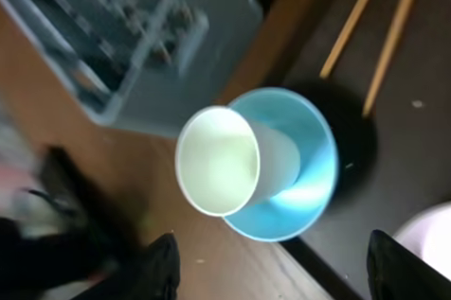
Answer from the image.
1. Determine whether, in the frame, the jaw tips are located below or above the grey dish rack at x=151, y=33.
Below
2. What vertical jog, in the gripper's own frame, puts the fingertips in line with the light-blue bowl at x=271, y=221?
Down by 9.8 cm
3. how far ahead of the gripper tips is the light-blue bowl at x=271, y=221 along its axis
14.2 cm
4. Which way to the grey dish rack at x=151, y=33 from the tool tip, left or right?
Left
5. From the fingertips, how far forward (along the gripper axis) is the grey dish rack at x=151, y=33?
18.6 cm
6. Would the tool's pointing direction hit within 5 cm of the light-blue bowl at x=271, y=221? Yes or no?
No
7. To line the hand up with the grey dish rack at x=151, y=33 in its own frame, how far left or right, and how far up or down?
Left by 9.3 cm; up by 5.2 cm
